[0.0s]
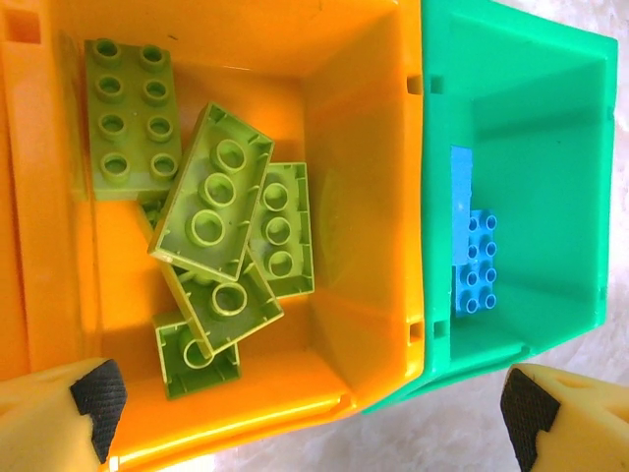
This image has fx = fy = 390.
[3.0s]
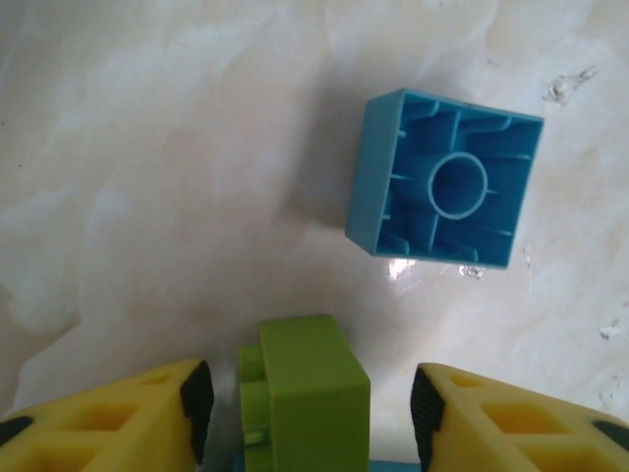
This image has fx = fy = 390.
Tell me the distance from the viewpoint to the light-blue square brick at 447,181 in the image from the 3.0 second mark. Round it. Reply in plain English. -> In camera coordinates, the light-blue square brick at 447,181 in the image from the 3.0 second mark has a depth of 9 cm.
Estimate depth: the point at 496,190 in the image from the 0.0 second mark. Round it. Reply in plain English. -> The camera sees the point at 496,190 in the image from the 0.0 second mark at a depth of 24 cm.
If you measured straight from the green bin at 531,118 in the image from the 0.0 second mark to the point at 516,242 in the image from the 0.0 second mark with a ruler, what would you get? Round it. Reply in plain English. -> The direct distance between the green bin at 531,118 in the image from the 0.0 second mark and the point at 516,242 in the image from the 0.0 second mark works out to 7 cm.
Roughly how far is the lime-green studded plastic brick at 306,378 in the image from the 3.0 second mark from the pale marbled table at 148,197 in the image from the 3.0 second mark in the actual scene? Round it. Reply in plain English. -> The pale marbled table at 148,197 in the image from the 3.0 second mark lies at a distance from the lime-green studded plastic brick at 306,378 in the image from the 3.0 second mark of about 5 cm.
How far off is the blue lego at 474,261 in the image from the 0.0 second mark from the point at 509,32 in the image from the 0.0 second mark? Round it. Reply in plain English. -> Going straight from the point at 509,32 in the image from the 0.0 second mark to the blue lego at 474,261 in the image from the 0.0 second mark covers 13 cm.
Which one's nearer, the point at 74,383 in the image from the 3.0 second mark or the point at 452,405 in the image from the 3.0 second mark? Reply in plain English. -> Between the point at 74,383 in the image from the 3.0 second mark and the point at 452,405 in the image from the 3.0 second mark, the one that comes first in depth is the point at 452,405 in the image from the 3.0 second mark.
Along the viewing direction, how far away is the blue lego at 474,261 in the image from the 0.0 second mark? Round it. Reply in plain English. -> Looking through the camera, the blue lego at 474,261 in the image from the 0.0 second mark is about 23 cm away.
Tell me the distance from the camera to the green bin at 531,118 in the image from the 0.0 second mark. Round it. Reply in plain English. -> Relative to the camera, the green bin at 531,118 in the image from the 0.0 second mark sits at a depth of 21 cm.
